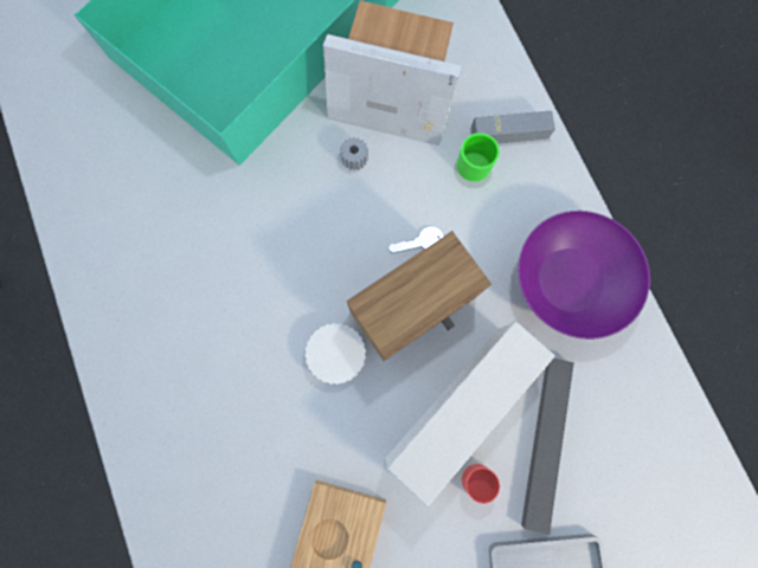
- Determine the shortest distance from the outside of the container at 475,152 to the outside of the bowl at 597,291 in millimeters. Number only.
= 76
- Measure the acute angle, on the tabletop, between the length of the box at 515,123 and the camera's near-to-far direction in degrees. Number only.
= 81
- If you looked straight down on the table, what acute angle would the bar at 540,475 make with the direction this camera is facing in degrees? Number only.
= 10
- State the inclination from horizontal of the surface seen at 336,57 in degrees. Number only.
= 79
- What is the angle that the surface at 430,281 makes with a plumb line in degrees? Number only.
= 90
